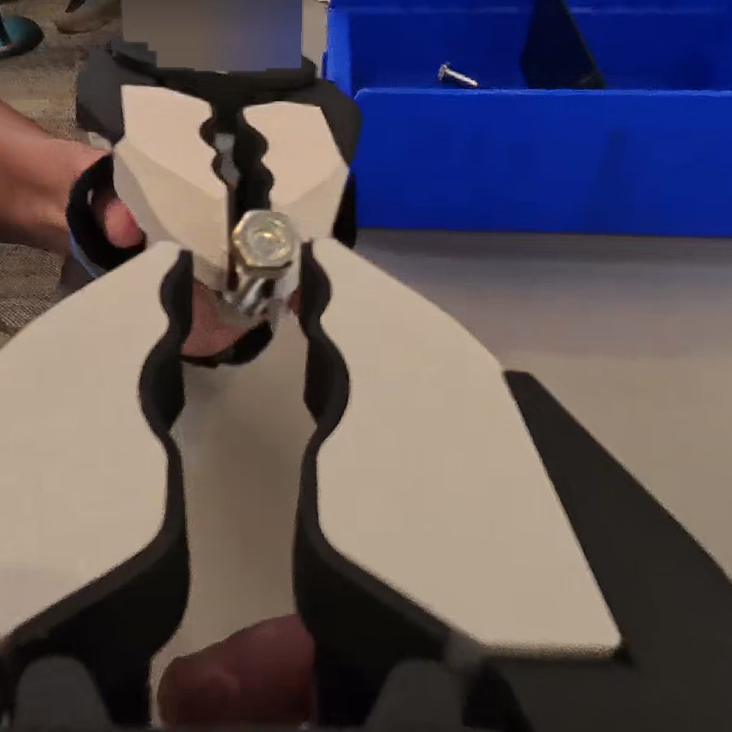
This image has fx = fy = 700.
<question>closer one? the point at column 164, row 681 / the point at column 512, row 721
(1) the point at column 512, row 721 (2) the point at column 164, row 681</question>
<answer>1</answer>
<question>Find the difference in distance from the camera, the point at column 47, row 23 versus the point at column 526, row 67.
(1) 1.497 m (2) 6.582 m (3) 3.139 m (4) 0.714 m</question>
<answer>1</answer>
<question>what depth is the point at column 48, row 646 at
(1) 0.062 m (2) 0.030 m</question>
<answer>1</answer>
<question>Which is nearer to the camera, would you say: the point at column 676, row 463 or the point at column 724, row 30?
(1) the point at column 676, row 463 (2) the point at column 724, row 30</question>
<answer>1</answer>
